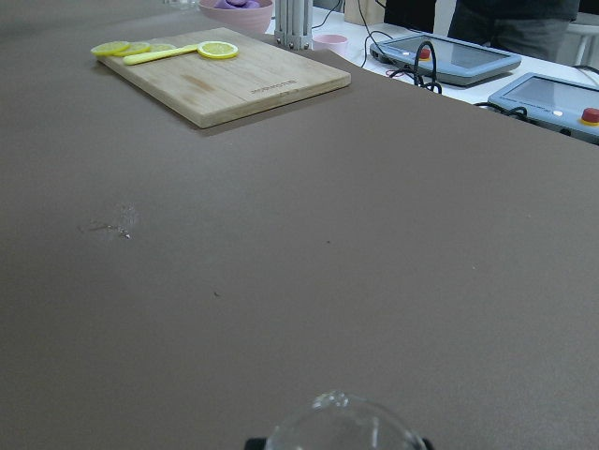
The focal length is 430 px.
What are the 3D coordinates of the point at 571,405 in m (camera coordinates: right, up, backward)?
(0.143, -0.096, -0.227)

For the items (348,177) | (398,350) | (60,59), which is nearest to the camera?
(398,350)

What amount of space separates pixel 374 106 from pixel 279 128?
0.455 feet

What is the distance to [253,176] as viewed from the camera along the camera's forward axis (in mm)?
406

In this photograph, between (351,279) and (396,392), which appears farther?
(351,279)

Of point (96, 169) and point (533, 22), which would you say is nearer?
point (96, 169)

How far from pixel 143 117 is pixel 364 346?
15.34 inches

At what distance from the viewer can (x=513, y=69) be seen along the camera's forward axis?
3.218 feet

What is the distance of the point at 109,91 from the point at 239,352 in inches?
18.18

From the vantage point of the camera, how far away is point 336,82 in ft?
1.93

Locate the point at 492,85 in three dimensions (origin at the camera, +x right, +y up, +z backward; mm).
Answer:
(415, 298, -934)

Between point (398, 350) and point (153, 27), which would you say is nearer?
point (398, 350)

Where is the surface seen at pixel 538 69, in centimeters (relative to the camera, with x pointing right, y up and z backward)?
(56.8, 36.7, -103.0)

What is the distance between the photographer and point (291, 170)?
0.42m

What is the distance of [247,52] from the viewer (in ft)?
2.21

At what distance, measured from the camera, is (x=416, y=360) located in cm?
24.7

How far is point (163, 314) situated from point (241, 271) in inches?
2.34

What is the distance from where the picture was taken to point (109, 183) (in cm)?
39.0

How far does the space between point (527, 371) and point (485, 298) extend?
0.06 meters

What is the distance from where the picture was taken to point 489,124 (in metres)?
0.52

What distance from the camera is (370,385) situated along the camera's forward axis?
233 mm

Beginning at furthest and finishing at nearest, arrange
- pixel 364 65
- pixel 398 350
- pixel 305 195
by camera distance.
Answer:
pixel 364 65
pixel 305 195
pixel 398 350

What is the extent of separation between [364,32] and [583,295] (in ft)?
3.88
